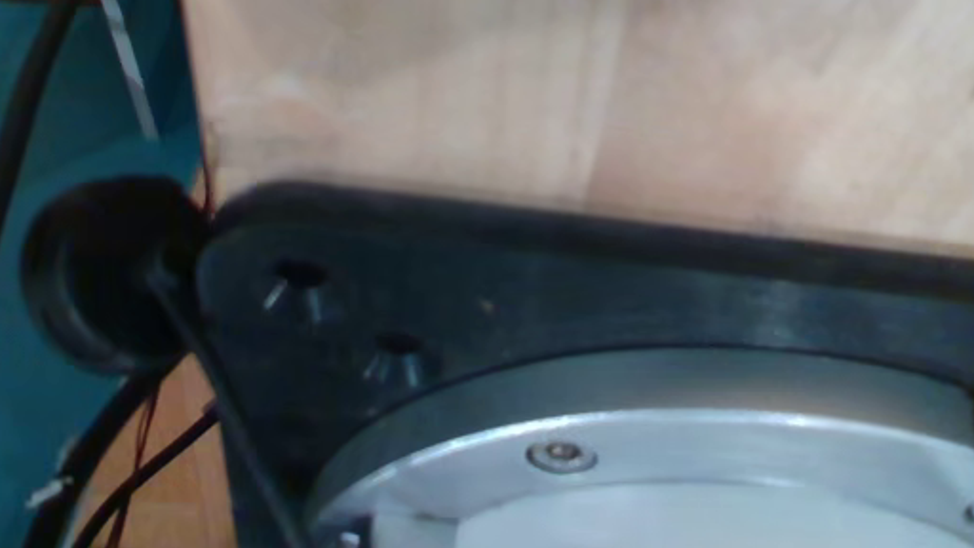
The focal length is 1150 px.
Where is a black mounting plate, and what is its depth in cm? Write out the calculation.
Location: (349, 303)
Opposite edges: (221, 352), (851, 249)
Span in the image = √((851 − 221)² + (352 − 249)²) = 638 px
Real span ≈ 7.5 cm
Distance from the camera = focal length × real span / span in the image = 1150 × 7.5 / 638 = 13.5 cm
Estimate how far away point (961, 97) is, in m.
0.11
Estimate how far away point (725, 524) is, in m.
0.13
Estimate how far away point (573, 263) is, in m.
0.12
